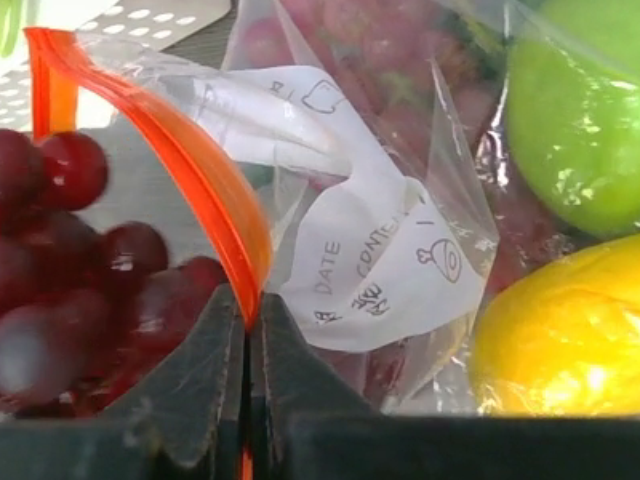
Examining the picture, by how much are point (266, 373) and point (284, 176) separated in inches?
3.06

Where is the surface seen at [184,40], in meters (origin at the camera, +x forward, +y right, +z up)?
(0.334, -0.067, 0.098)

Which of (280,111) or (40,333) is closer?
(40,333)

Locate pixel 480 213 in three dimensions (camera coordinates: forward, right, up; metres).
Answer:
(0.204, 0.046, 0.008)

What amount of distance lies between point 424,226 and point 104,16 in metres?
0.163

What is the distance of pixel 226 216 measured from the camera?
0.420 ft

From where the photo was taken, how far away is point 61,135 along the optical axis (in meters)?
0.162

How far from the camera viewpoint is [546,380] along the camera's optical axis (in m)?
0.187

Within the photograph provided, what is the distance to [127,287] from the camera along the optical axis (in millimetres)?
159

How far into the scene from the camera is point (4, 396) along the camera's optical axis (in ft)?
0.439

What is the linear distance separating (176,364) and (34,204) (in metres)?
0.077

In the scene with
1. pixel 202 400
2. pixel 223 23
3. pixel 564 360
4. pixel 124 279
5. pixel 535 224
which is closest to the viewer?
pixel 202 400

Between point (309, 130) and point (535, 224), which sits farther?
point (535, 224)

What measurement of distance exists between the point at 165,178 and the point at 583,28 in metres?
0.224

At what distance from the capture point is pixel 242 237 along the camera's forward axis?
127mm

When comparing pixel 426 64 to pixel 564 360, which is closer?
pixel 564 360

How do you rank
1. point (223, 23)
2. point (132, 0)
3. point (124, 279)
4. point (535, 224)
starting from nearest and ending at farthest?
point (124, 279) → point (535, 224) → point (132, 0) → point (223, 23)

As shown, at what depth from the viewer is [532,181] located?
20.0 cm

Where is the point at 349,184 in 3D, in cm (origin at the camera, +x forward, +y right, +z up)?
(17.0, 0.7, 1.4)

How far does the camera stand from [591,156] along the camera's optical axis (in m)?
0.185

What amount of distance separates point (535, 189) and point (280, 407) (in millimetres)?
138

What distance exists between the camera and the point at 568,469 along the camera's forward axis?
3.5 centimetres

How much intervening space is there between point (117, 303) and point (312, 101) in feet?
0.241
